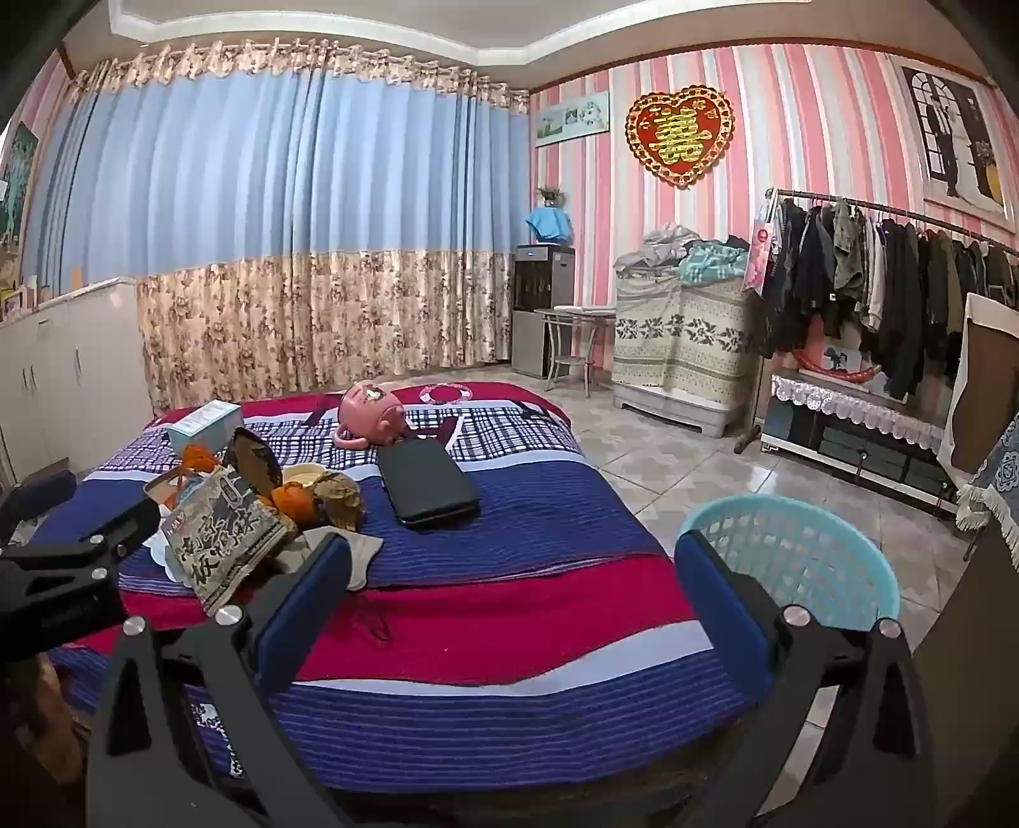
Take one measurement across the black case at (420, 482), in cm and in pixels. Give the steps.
Physical size ≈ 8.0 cm
Endpoints: (387, 493), (461, 470)
Size in pixels = sqrt((461 - 387)^2 + (493 - 470)^2) = 77 px
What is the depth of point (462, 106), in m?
2.358
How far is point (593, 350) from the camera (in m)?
2.771
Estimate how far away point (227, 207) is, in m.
1.643
